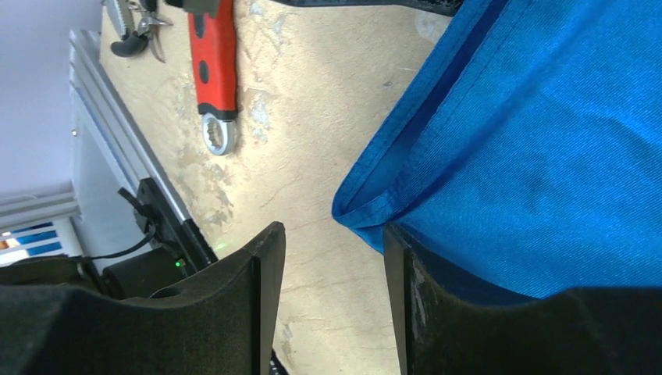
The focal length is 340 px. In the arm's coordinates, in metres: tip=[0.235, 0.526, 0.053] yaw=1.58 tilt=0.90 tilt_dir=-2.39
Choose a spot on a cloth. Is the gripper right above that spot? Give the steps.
Cloth: at (509, 164)
Spot straight below the gripper: (356, 217)
Gap right in the picture ~ 0.059 m
Gap up in the picture ~ 0.031 m
Picture right, in the arm's axes = (cos(yaw), sin(yaw)) = (cos(1.58), sin(1.58)) = (-0.009, 1.000)
Picture up, in the arm's axes = (-sin(yaw), cos(yaw)) = (-1.000, -0.009)
Move = gap right * picture right + gap up * picture up = 0.059 * (-0.009, 1.000) + 0.031 * (-1.000, -0.009) = (-0.032, 0.059) m
Target = tip + move = (0.235, 0.526) + (-0.032, 0.059) = (0.203, 0.585) m
Distance to move = sqrt((-0.032)**2 + 0.059**2) = 0.067 m
Lined up (within 0.02 m)? 0.067 >= 0.02, so no
